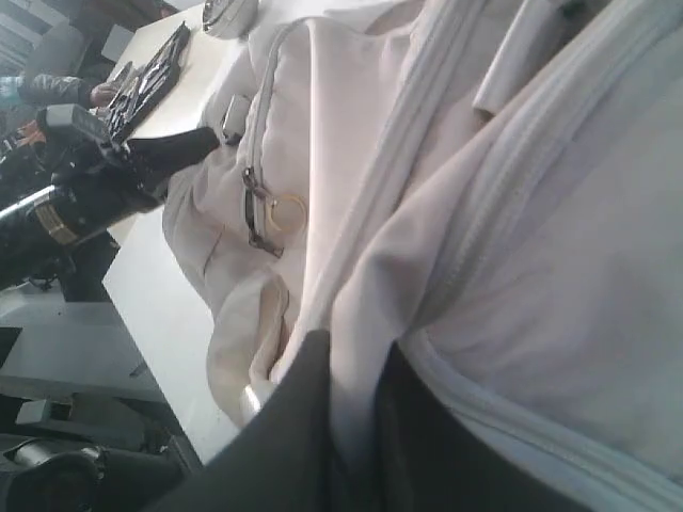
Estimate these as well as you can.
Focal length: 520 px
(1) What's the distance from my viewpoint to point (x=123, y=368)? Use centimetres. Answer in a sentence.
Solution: Seen from the camera, point (x=123, y=368) lies at a depth of 172.1 cm.
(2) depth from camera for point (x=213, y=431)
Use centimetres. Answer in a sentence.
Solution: The camera sees point (x=213, y=431) at a depth of 57.6 cm.
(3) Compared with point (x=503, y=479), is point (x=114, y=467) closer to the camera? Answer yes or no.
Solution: no
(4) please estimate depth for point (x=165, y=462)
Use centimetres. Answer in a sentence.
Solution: The distance between the lens and point (x=165, y=462) is 59.5 cm.
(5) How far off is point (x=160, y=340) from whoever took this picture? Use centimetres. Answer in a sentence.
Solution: In this image, the depth of point (x=160, y=340) is roughly 78.4 cm.
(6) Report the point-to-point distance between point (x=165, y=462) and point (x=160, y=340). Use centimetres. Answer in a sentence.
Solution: The segment joining point (x=165, y=462) and point (x=160, y=340) has a length of 22.5 cm.
